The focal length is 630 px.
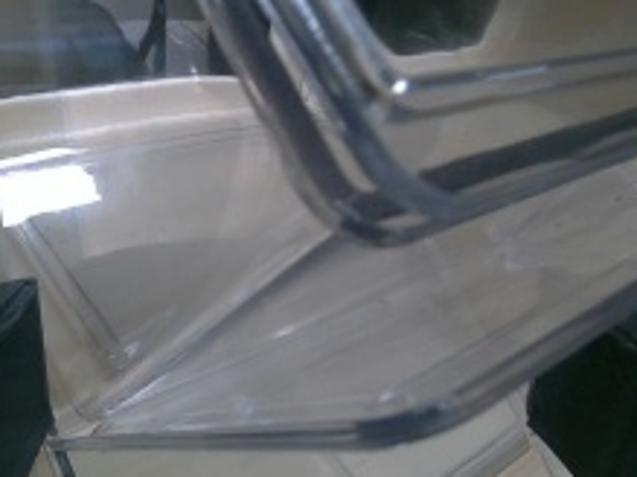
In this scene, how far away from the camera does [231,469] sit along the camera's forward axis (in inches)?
9.64

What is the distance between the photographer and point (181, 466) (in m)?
0.240

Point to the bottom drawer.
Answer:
(420,362)

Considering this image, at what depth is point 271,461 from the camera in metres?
0.253

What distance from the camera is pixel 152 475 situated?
233mm
